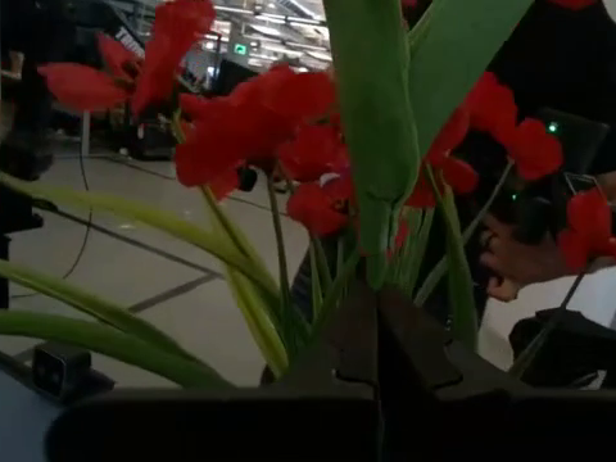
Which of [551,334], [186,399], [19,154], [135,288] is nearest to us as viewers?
[186,399]

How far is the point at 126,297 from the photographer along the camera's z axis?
2414 mm

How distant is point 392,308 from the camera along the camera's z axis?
0.09 meters

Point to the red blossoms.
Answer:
(262, 122)

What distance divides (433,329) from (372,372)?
0.062 ft

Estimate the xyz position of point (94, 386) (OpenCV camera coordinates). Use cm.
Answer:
(-21.4, 15.7, 43.2)

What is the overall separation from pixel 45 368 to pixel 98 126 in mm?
5826

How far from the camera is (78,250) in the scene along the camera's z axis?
2898mm

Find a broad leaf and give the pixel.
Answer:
(371, 116)

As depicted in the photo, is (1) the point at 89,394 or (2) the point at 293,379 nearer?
(2) the point at 293,379

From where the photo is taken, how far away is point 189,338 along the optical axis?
2.15 m

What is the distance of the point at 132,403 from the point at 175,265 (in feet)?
9.97

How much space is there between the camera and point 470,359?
6.5 cm

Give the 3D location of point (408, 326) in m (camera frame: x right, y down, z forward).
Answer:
(0.019, 0.018, 0.078)

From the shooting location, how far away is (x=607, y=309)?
212.5cm

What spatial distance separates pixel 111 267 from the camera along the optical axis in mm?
2739

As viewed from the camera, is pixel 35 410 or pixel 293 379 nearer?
pixel 293 379

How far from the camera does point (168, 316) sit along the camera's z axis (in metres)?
2.31

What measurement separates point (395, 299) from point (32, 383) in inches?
19.09
